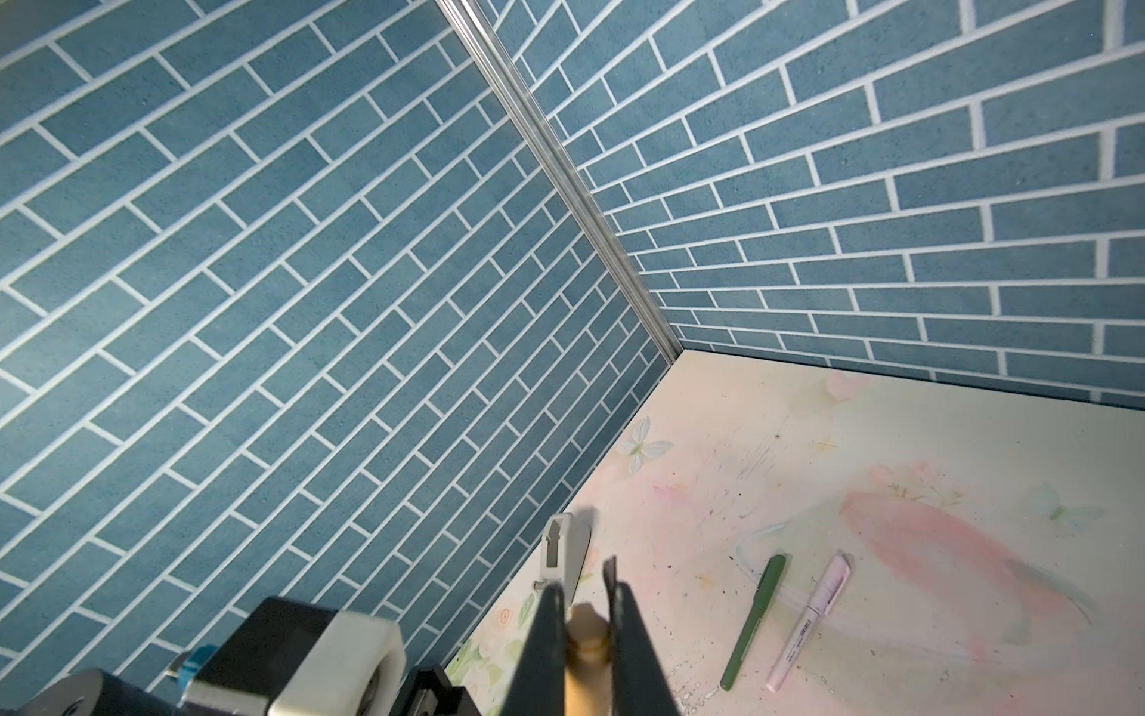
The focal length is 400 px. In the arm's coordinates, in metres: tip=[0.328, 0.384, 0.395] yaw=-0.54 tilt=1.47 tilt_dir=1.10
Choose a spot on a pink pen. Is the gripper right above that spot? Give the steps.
Pink pen: pixel (825, 595)
Where the gripper would land: below the image
Offset right in the image ≈ 0.039 m
Offset up in the image ≈ 0.167 m
Image right, in the arm's axes = (cos(yaw), sin(yaw)) = (cos(-0.54), sin(-0.54)) = (0.858, -0.514)
Image up, in the arm's axes = (-sin(yaw), cos(yaw)) = (0.514, 0.858)
Move = offset right × image right + offset up × image up = 0.039 × (0.858, -0.514) + 0.167 × (0.514, 0.858) = (0.119, 0.123) m
Target = tip + move = (0.328, 0.384) + (0.119, 0.123) = (0.447, 0.507) m
Distance to move = √(0.119² + 0.123²) = 0.171 m
Lined up (within 0.02 m)? 0.171 ≥ 0.02, so no
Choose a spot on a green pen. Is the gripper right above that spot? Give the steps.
Green pen: pixel (773, 570)
Where the gripper would land: below the image
Offset right in the image ≈ 0.001 m
Offset up in the image ≈ 0.206 m
Image right, in the arm's axes = (cos(yaw), sin(yaw)) = (cos(-0.54), sin(-0.54)) = (0.858, -0.514)
Image up, in the arm's axes = (-sin(yaw), cos(yaw)) = (0.514, 0.858)
Move = offset right × image right + offset up × image up = 0.001 × (0.858, -0.514) + 0.206 × (0.514, 0.858) = (0.107, 0.176) m
Target = tip + move = (0.328, 0.384) + (0.107, 0.176) = (0.435, 0.560) m
Distance to move = √(0.107² + 0.176²) = 0.206 m
Lined up (within 0.02 m)? 0.206 ≥ 0.02, so no
